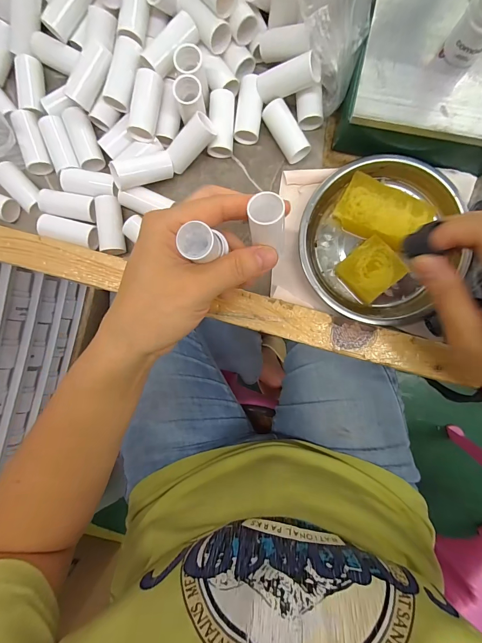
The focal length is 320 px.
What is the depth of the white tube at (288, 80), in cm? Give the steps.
Edges: (257, 92), (319, 65)
Real span: about 5.2 cm
Apparent span = sqrt((319 - 257)^2 + (92 - 65)^2) = 68 px
Depth = focal length * real span / apparent span = 320 * 5.2 / 68 = 24.5 cm
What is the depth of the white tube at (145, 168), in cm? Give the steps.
Edges: (113, 176), (171, 162)
Real span: about 4.8 cm
Apparent span = sqrt((171 - 113)^2 + (176 - 162)^2) = 60 px
Depth = focal length * real span / apparent span = 320 * 4.8 / 60 = 25.6 cm
